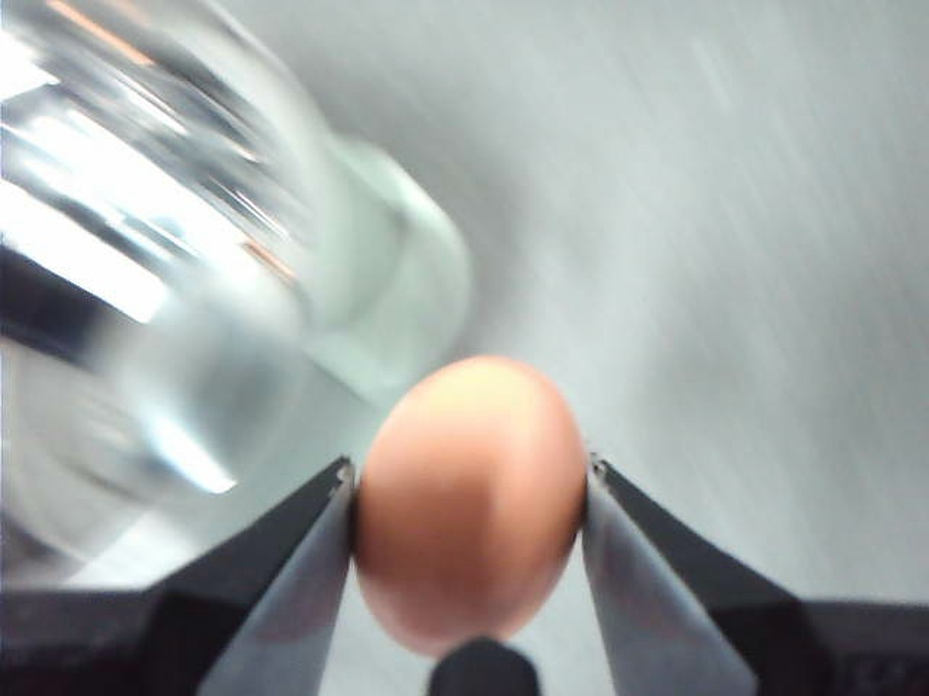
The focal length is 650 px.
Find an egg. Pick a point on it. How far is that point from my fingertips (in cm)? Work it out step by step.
Where the fingertips would meet: at (481, 502), depth ≈ 12.3 cm
Egg: at (469, 506), depth ≈ 10.6 cm
Forward = object depth - fingertip depth = 10.6 - 12.3 = -1.7 cm
Right of the fingertips ≈ -0.2 cm
Down from the fingertips ≈ -0.3 cm
Total distance = √(forward² + right² + down²) = √((-1.7)² + (-0.2)² + (-0.3)²) = 1.7 cm
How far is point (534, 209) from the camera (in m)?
0.348
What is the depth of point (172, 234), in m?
0.294
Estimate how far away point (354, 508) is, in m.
0.119
